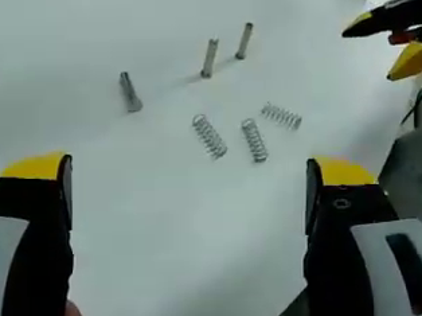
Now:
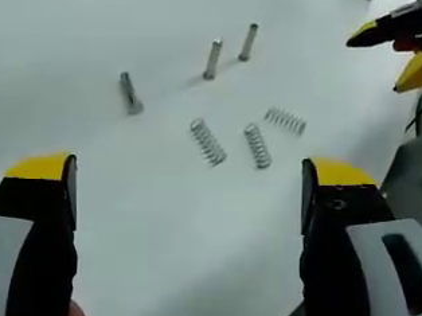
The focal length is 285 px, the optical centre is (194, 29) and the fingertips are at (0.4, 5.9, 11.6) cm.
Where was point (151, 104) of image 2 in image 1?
[150, 102]
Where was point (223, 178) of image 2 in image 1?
[223, 173]
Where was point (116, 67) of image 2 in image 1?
[115, 68]
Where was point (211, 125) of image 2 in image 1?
[213, 121]
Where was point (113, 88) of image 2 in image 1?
[112, 87]
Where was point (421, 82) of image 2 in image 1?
[414, 71]
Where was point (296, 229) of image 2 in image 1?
[299, 228]
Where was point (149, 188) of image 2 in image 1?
[151, 182]
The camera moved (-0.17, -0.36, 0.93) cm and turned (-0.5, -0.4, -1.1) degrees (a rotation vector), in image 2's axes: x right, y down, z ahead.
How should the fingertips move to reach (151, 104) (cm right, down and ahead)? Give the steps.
Same point in image 1: (150, 102)
Lens distortion: small
Without the rotation = (150, 102) rotated by (0.5, 0.4, 1.1) degrees = (151, 98)
Parallax in y = 98 - 104 = -6 px, too small to triangulate
Estimated depth ≈ 31.7 cm
Right of the camera ≈ -4.9 cm
Down from the camera ≈ 8.6 cm
Offset = (right, down, depth) - fingertips = (-4.9, 8.6, 31.7) - (0.4, 5.9, 11.6) = (-5.3, 2.7, 20.1) cm
Between the fingers? no
